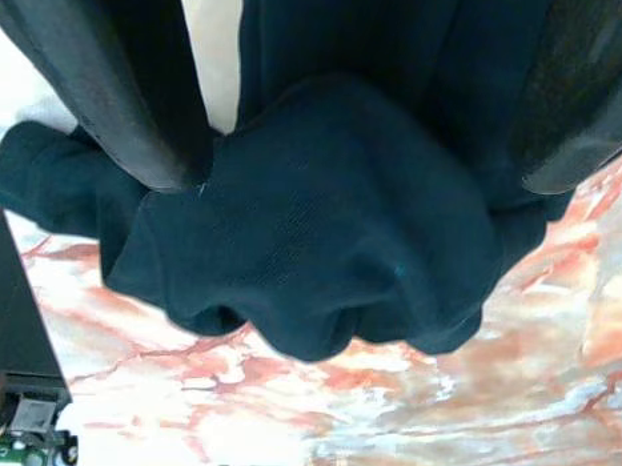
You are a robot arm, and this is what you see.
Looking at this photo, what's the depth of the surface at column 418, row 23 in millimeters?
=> 158
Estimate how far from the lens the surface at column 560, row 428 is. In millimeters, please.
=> 589
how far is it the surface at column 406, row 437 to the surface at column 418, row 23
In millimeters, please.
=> 555
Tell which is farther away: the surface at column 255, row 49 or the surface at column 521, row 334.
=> surface at column 521, row 334
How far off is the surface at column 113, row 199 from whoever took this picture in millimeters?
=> 214
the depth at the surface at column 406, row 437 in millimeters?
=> 617
